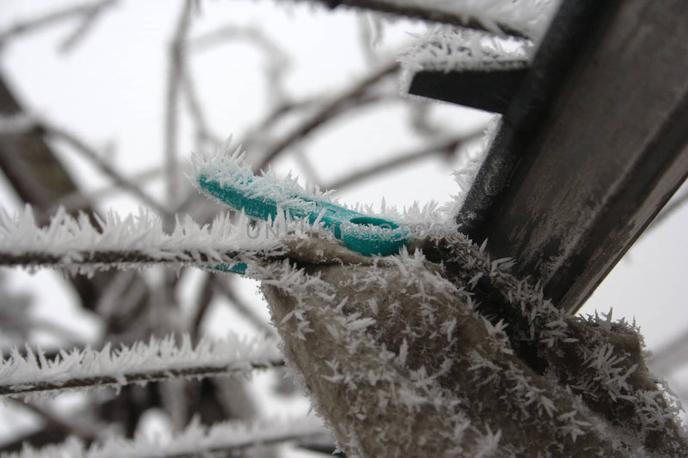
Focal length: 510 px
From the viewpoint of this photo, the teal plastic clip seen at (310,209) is 157 mm away.
